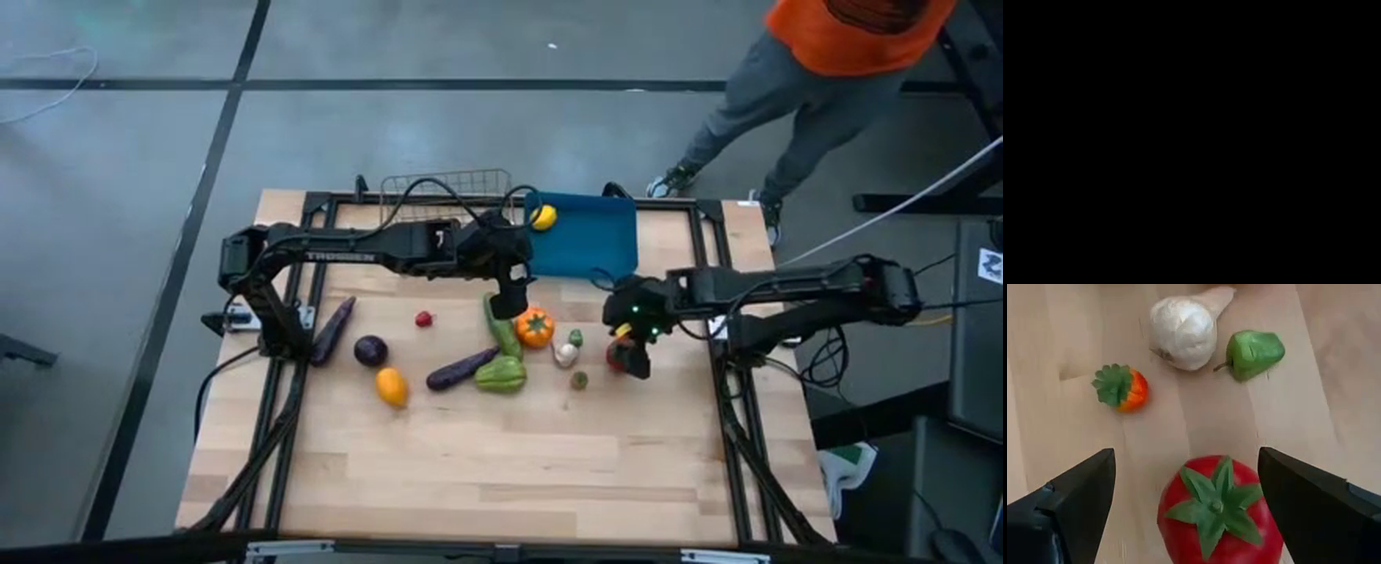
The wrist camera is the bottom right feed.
Input: Width of the small green pepper at (1253, 351) please. [cm]
Output: around 3.1 centimetres
Input: The small red-orange berry at (1122, 386) — depth (cm)?
Output: around 17.7 centimetres
